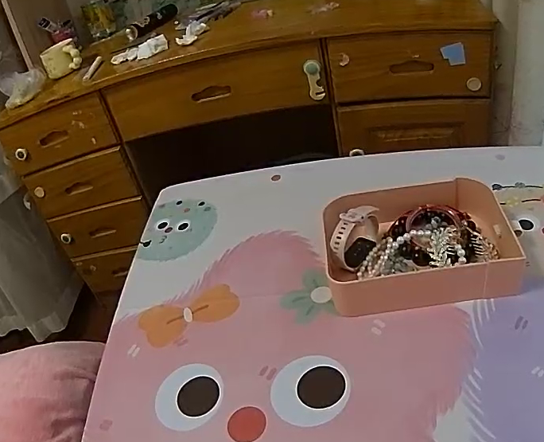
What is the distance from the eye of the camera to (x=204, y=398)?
1.359ft

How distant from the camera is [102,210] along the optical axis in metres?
1.278

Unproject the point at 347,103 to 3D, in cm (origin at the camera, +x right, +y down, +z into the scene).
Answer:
(15.2, -25.7, 103.2)

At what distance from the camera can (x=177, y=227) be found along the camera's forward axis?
623mm

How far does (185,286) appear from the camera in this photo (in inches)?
21.02

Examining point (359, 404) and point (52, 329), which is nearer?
point (359, 404)

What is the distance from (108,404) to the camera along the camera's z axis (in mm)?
437

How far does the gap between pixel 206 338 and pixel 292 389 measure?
0.111 m

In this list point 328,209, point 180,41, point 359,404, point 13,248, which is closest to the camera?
point 359,404

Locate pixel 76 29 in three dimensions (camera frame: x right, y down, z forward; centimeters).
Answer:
(-63.1, -64.0, 140.6)

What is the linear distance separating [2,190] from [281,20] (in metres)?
0.864

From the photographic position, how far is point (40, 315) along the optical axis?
1391 millimetres

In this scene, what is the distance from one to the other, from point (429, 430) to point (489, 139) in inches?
35.84

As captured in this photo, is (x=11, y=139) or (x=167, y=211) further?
(x=11, y=139)

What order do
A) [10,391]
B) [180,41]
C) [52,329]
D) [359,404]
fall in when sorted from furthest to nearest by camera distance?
1. [52,329]
2. [180,41]
3. [10,391]
4. [359,404]

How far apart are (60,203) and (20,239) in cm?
18.7

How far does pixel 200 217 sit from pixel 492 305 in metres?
0.371

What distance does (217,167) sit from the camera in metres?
1.659

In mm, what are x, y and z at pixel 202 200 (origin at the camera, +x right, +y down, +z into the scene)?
(-93, -30, 656)

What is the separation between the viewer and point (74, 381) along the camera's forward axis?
2.233 ft

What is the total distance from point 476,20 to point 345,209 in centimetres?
62.4

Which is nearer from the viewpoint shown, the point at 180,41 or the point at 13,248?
the point at 180,41

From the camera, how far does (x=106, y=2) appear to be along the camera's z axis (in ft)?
4.584
